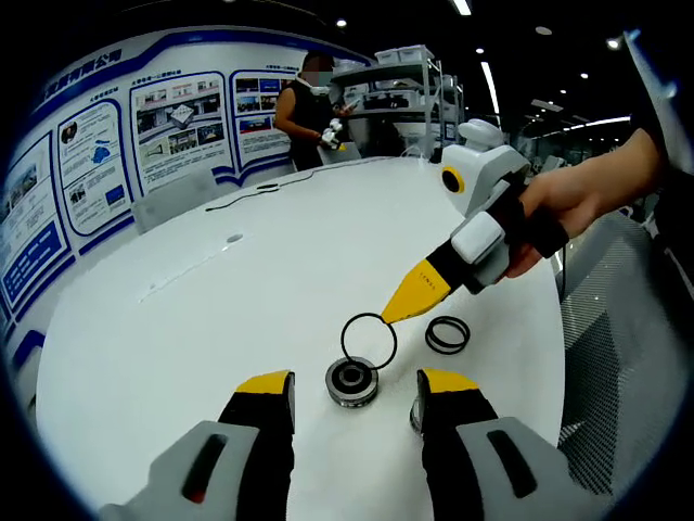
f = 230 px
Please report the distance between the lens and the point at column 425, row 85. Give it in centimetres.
Somewhere near 160.9 cm.
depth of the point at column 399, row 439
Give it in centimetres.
Roughly 13.2 cm from the viewpoint.
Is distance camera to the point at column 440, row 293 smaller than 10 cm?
no
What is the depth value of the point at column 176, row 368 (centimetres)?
About 17.9 cm.
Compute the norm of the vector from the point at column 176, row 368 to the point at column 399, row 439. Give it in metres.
It's about 0.235 m.
